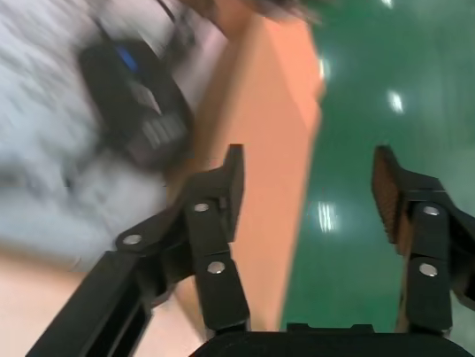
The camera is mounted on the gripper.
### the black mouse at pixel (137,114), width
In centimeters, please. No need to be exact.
~6 cm

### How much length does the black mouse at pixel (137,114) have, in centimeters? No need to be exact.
~10 cm

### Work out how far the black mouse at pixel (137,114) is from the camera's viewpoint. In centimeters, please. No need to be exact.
~26 cm

